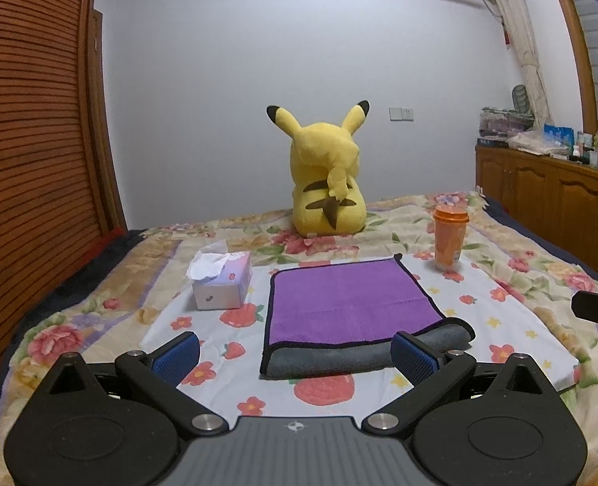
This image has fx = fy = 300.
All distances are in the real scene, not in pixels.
Between the spot at column 231, row 218 and the spot at column 544, row 181, how far is it?
Answer:
1.625 m
Of the spot at column 544, row 181 and the spot at column 328, row 166, which lies nearer to the camera?
Answer:
the spot at column 328, row 166
What's the camera's distance to the spot at column 251, row 337?
Answer:
0.455 m
Could you estimate how far the spot at column 231, row 218 is from the camera?
Answer:
1.198 m
Could you check if the spot at column 302, row 46 is closer to the camera than 4 m? Yes or no?
Answer:
yes
What depth would a depth sensor at the camera report for the spot at column 128, row 167?
Answer:
1.797 m
So how far away from us is the spot at column 207, row 387 in this picture?
Answer:
0.349 m
Measure how far the spot at column 302, row 46 and the spot at column 251, row 337 are from each other.
Answer:
1.833 m
